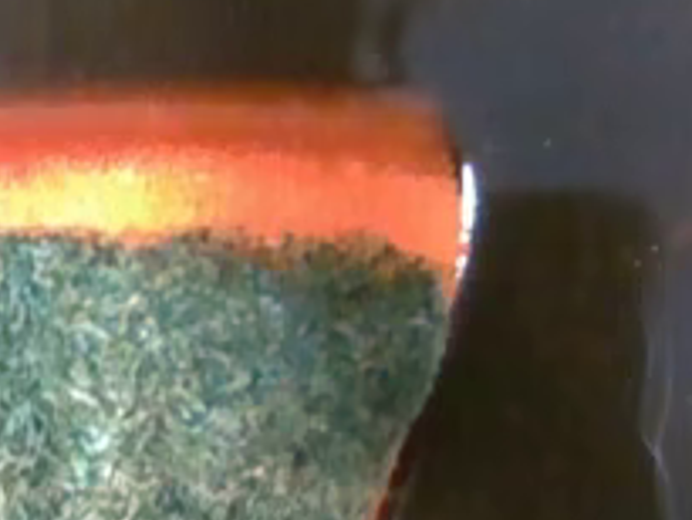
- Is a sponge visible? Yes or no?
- Yes.
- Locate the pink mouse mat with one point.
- The camera can't see the pink mouse mat from here.
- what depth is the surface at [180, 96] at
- About 8.4 centimeters from the camera.
